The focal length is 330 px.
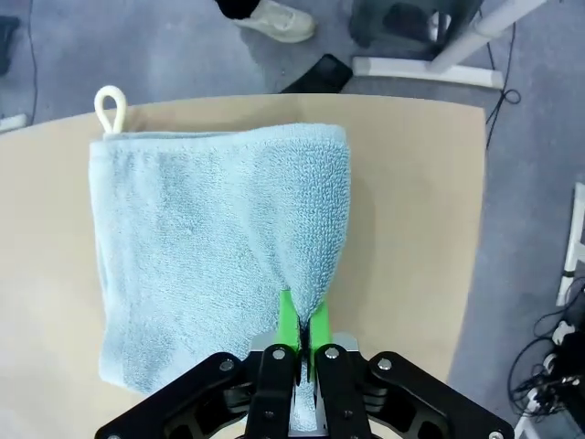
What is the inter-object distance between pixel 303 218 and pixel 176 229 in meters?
0.077

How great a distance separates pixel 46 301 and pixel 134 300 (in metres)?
0.139

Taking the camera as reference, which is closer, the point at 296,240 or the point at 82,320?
the point at 296,240

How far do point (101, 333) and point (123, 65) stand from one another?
119.1 cm

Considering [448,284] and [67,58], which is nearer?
[448,284]

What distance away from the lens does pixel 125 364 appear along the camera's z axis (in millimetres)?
184

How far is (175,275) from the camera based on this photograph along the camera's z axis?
0.179 meters

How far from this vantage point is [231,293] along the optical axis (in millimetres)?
172

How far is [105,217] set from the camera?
0.582ft

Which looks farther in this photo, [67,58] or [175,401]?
[67,58]

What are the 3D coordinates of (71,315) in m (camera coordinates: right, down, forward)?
(-0.193, 0.078, 0.236)

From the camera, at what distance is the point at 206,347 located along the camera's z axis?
0.179 m

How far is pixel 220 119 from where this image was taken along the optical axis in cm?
18.7

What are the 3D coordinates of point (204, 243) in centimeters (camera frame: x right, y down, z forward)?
(-4.7, 0.9, 17.1)

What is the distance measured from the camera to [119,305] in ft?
0.618

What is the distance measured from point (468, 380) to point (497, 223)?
68.7 centimetres

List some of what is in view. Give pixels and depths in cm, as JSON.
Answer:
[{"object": "light blue towel", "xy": [201, 247], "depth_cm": 17.2}]

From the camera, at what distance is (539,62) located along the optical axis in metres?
0.868
